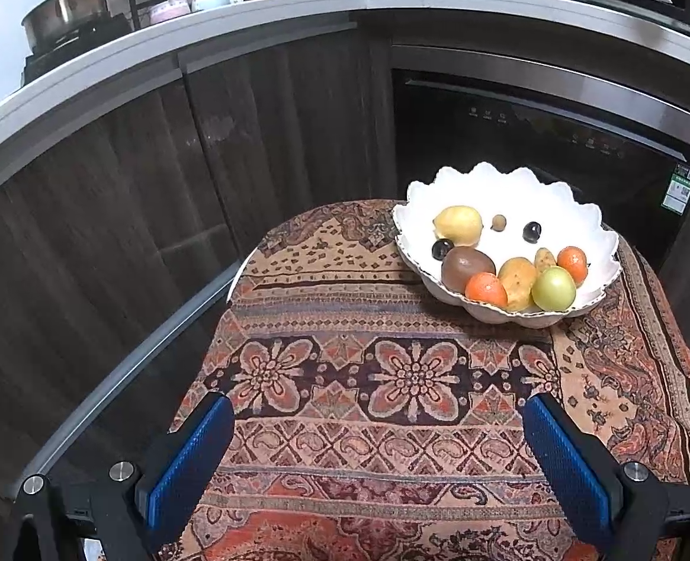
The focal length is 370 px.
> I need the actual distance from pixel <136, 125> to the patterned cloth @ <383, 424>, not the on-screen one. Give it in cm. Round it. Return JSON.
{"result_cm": 43}
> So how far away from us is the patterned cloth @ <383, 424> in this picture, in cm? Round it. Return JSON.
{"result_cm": 31}
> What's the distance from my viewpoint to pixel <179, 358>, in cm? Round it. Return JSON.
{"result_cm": 54}
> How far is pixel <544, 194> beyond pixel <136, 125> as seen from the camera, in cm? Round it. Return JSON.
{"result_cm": 10}
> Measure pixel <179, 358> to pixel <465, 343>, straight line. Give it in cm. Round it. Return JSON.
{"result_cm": 44}
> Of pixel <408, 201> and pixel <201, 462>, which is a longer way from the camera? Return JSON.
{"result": "pixel <408, 201>"}
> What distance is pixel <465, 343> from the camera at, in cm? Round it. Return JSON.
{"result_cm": 37}
